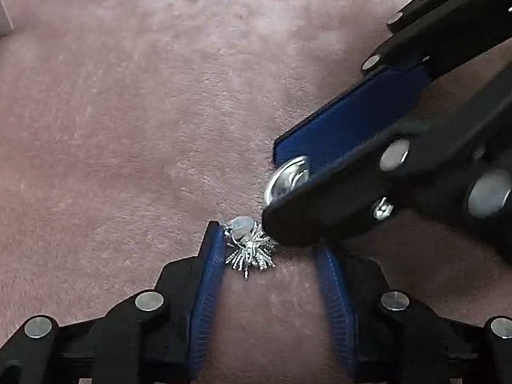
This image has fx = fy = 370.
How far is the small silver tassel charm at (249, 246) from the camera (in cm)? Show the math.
True size: about 1.4 cm
Endpoints: (230, 247), (275, 246)
Apparent size = sqrt((275 - 230)^2 + (247 - 246)^2) = 45 px
Distance = focal length * true size / apparent size = 370 * 1.4 / 45 = 11.5 cm
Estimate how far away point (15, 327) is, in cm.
9.3
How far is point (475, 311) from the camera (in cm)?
9.3
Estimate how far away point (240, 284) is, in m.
0.107
